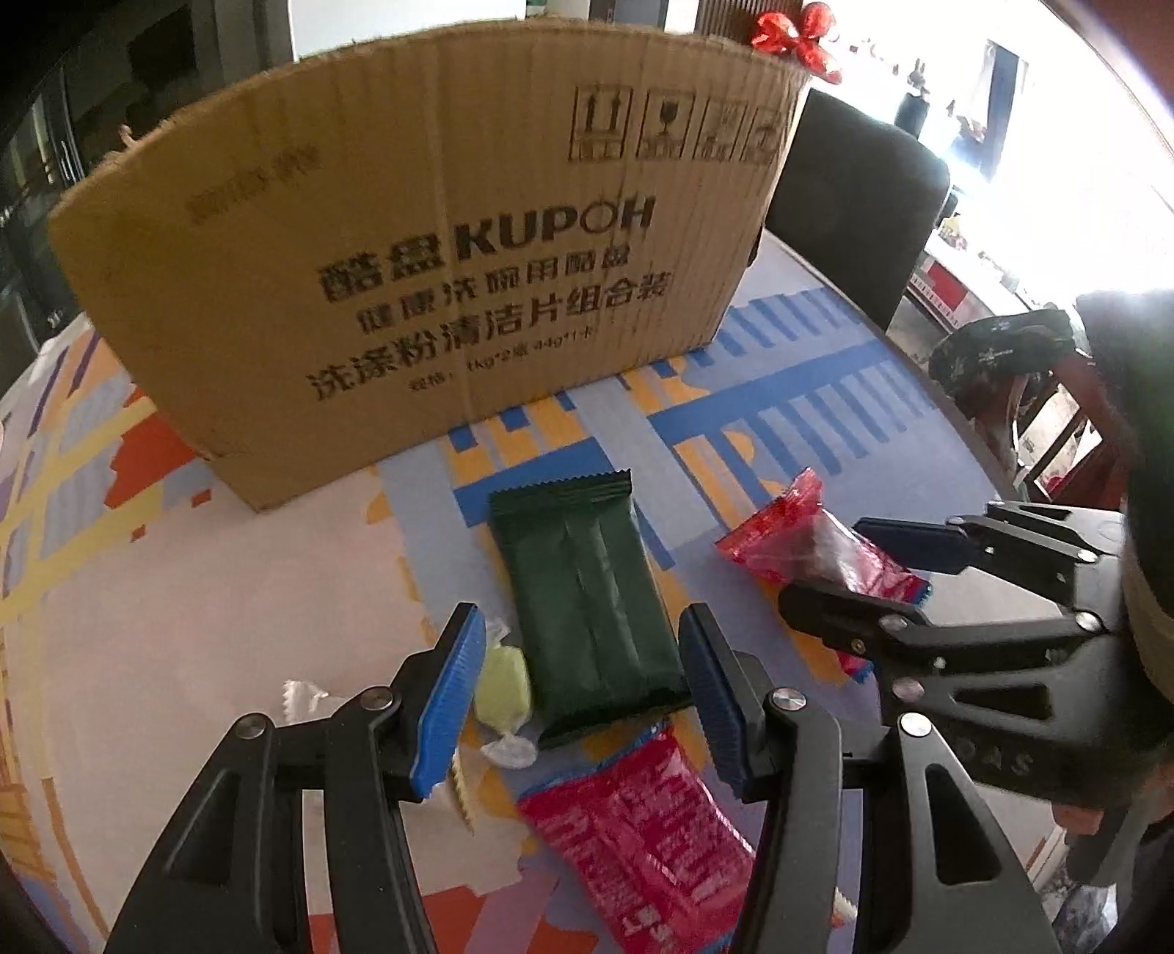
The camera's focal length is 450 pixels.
Q1. Moving the cardboard box seen at (368, 249) so it sits at the dark green packet: farther from the camera, or closer to the camera?
A1. Farther

Q2. Which direction on screen, down or up, brings the cardboard box seen at (368, 249) to the dark green packet?
A2. Down

Q3. is the dark green packet narrow enough for a gripper opening of 2.6 centimetres?
A3. No

